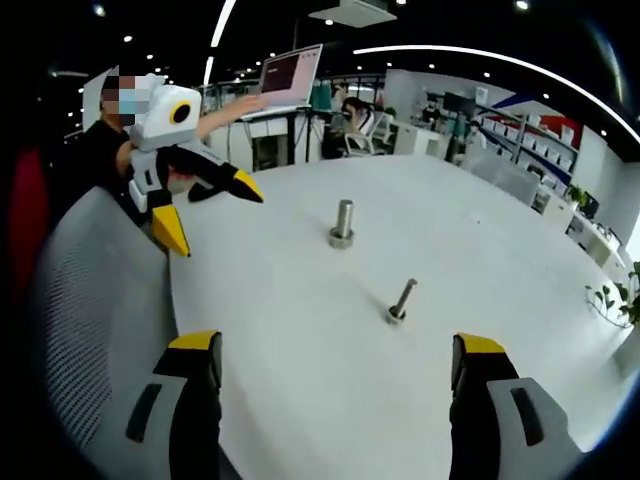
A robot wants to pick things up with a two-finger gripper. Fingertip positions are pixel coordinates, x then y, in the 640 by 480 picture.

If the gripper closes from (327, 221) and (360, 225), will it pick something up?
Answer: Yes

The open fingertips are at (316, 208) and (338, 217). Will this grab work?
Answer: No

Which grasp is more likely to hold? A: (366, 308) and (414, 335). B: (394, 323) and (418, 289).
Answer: B

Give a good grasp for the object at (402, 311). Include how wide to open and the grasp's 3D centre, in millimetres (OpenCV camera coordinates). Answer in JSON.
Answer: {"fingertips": [[382, 307], [421, 298]], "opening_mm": 45, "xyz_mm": [74, 57, 193]}

